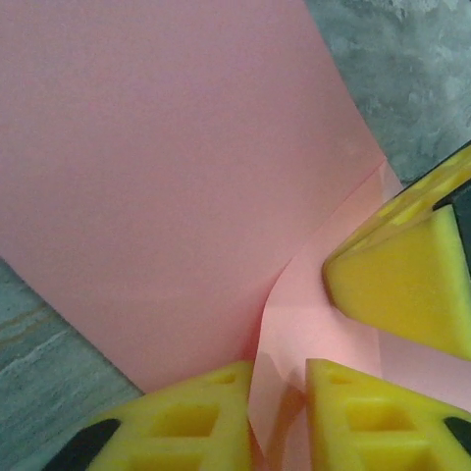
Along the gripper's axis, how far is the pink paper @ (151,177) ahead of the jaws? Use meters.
0.013 meters

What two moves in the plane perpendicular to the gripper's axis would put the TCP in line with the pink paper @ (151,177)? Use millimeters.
Left: 28 millimeters, up: 47 millimeters

